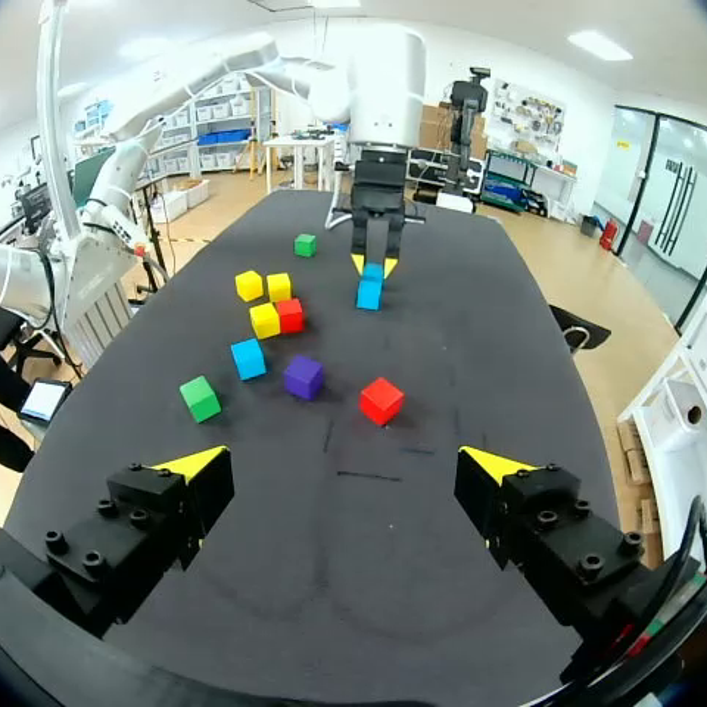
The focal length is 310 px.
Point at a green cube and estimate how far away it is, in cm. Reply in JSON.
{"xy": [196, 391], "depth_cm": 27.5}
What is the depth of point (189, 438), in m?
0.268
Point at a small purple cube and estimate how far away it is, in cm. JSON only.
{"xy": [305, 374], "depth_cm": 30.5}
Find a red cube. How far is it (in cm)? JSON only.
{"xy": [380, 401], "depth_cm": 29.0}
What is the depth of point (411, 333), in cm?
40.2
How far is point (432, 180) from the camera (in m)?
3.179
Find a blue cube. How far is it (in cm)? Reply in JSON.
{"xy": [249, 357], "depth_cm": 31.8}
